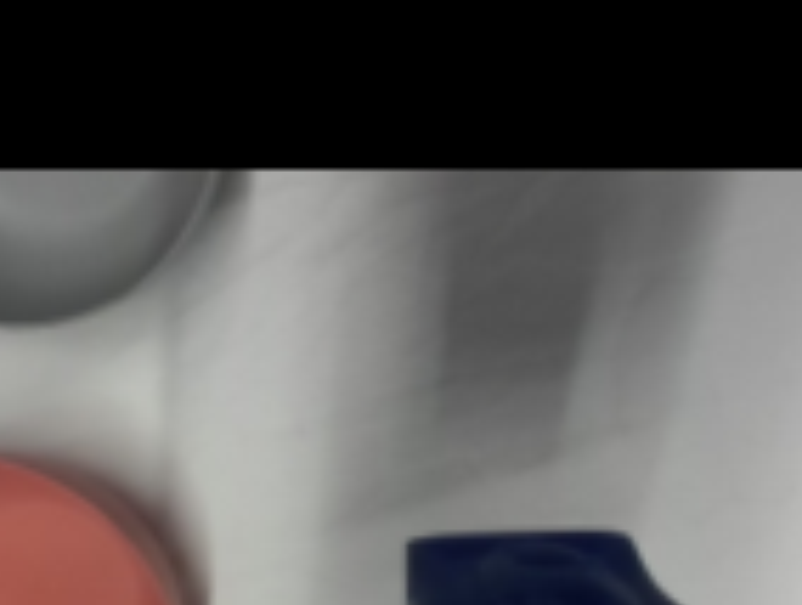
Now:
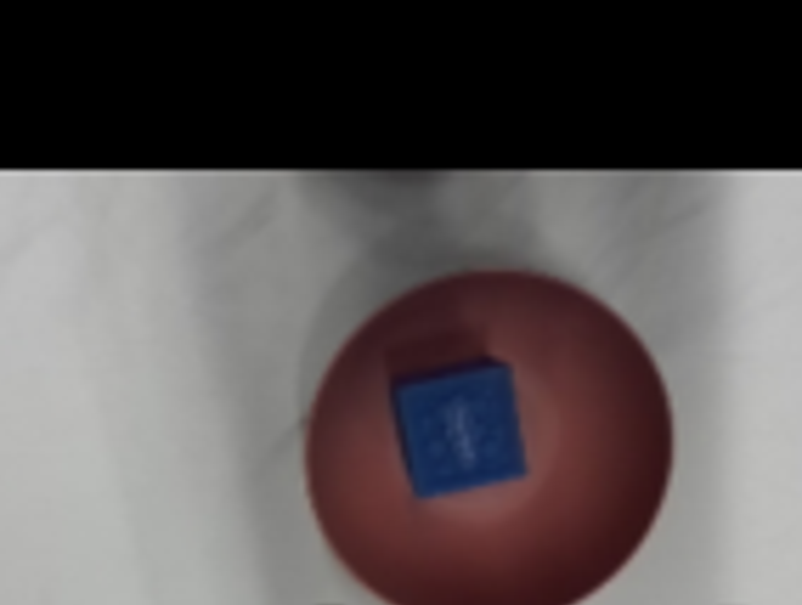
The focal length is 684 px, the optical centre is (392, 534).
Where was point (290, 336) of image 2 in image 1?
out of view
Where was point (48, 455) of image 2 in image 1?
out of view
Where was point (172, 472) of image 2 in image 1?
out of view
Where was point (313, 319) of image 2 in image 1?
out of view
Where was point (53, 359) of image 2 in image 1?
out of view
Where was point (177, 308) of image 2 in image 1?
out of view
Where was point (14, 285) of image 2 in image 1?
out of view
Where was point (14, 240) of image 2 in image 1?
out of view
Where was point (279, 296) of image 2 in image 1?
out of view
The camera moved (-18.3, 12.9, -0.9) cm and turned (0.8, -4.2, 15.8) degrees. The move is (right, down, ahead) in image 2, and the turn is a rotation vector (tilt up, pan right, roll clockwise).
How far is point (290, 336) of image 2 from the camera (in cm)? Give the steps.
Match in image 1: out of view, so can't triangulate
Depth by eye ≈ 36.3 cm
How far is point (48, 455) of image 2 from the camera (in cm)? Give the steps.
Match in image 1: out of view, so can't triangulate
Depth by eye ≈ 38.3 cm
